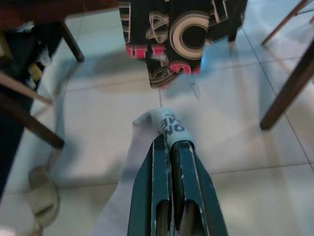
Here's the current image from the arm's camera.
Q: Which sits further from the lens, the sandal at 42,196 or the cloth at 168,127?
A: sandal
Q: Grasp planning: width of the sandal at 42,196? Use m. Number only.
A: 0.118
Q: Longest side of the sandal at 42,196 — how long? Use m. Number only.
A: 0.256
